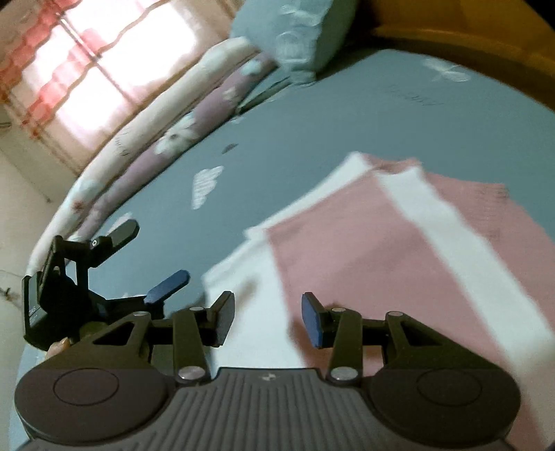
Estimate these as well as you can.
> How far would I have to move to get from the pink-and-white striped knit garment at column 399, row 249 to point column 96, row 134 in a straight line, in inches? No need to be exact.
103 inches
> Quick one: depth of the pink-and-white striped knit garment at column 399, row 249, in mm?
166 millimetres
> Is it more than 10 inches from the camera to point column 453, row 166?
no
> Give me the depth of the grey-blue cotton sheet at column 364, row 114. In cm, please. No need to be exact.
28 centimetres
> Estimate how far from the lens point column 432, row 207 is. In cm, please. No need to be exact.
17 centimetres
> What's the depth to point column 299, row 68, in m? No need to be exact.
0.51 metres
